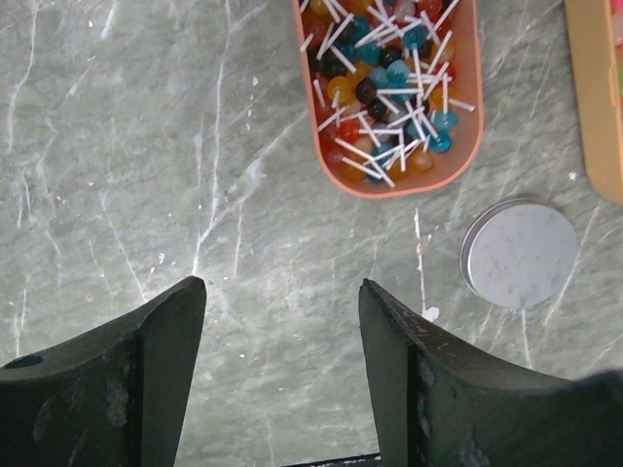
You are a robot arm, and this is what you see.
Is the surface at 109,161 more than 60 cm from where the picture was taken?
A) Yes B) No
B
Find the depth of the surface at 534,75.
A) 61.3 cm B) 29.1 cm C) 13.8 cm
B
What distance separates the surface at 451,168 from the surface at 109,161?
A) 23.2 cm B) 40.8 cm C) 71.5 cm D) 13.2 cm
A
Checking: how far is the surface at 451,168 from my camera right now?
A) 17.6 cm B) 41.9 cm C) 27.1 cm
C
